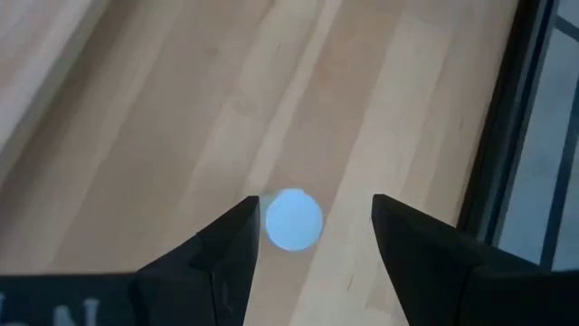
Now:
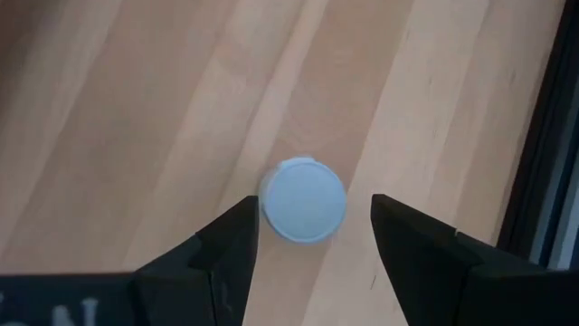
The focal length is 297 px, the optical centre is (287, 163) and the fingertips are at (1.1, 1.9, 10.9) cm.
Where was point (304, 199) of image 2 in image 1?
[297, 217]
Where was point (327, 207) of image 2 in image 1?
[314, 223]
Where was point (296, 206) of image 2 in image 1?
[291, 223]
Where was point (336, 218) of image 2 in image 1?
[317, 231]
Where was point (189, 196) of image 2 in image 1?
[204, 213]
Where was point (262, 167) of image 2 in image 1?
[263, 188]
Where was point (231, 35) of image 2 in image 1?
[241, 86]
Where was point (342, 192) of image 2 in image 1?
[320, 212]
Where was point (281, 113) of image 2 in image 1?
[279, 146]
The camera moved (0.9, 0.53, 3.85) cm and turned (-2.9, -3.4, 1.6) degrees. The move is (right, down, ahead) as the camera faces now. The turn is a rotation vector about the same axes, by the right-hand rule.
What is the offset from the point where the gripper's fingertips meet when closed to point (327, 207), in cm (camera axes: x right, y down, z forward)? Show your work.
In image 1: (314, 223)
Lens distortion: small
With the camera's turn undone = (314, 223) rotated by (2.9, 3.4, -1.6) degrees = (333, 207)
Shift in x = 333 - 327 = 6 px, too small to triangulate
Depth ≈ 9.6 cm
Right of the camera = (x - centre x) × depth / focal length = (327 - 287) × 9.6 / 297 = 1.3 cm
Down from the camera = (y - centre y) × depth / focal length = (207 - 163) × 9.6 / 297 = 1.4 cm
Offset = (right, down, depth) - fingertips = (1.3, 1.4, 9.6) - (1.1, 1.9, 10.9) = (0.2, -0.5, -1.3) cm
Would the fingertips close on that exact spot? yes
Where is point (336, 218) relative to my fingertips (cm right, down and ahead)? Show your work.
In image 1: (317, 231)
Lens distortion: small
With the camera's turn undone = (317, 231) rotated by (2.9, 3.4, -1.6) degrees = (336, 215)
Shift in y = 215 - 218 = -3 px, too small to triangulate
Depth ≈ 9.7 cm
Right of the camera = (x - centre x) × depth / focal length = (336 - 287) × 9.7 / 297 = 1.6 cm
Down from the camera = (y - centre y) × depth / focal length = (218 - 163) × 9.7 / 297 = 1.8 cm
Offset = (right, down, depth) - fingertips = (1.6, 1.8, 9.7) - (1.1, 1.9, 10.9) = (0.5, -0.1, -1.2) cm
Would the fingertips close on that exact spot? yes
